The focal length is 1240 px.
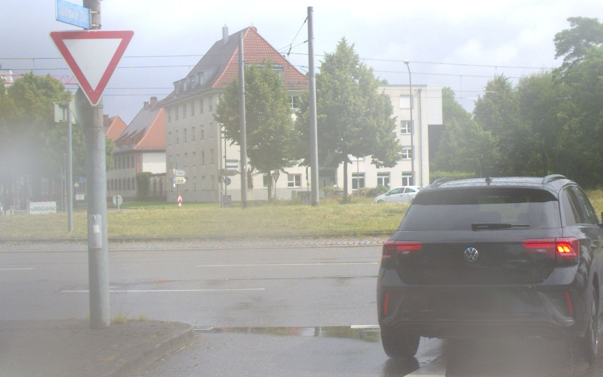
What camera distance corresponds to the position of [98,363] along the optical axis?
9793 millimetres

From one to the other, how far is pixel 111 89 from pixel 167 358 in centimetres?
284

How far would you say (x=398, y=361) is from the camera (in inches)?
388

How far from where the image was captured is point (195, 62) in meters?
12.1

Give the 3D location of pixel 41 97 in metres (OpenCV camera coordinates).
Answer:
(-2.53, -0.88, 12.00)

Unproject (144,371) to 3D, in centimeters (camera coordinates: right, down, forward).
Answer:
(-125, 145, 986)

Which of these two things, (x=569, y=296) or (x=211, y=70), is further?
(x=211, y=70)

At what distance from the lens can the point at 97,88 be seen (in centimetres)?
1201

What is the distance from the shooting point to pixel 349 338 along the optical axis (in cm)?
984

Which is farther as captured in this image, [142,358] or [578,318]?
[142,358]

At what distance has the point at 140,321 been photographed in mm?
12827

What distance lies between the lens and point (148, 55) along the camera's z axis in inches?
477

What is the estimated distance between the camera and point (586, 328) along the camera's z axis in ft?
30.8

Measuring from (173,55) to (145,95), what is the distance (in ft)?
1.56

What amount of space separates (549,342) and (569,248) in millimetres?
722

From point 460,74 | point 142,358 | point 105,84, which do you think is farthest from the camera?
point 460,74

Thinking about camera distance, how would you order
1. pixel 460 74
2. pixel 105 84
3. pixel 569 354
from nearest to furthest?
pixel 569 354, pixel 105 84, pixel 460 74

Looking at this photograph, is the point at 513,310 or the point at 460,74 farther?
the point at 460,74

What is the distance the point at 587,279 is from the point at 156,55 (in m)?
4.89

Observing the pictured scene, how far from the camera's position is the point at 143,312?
12.1m

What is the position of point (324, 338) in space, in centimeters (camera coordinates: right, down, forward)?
(18, 118, 983)

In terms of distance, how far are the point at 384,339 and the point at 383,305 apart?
305mm

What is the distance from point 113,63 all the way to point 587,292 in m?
5.19
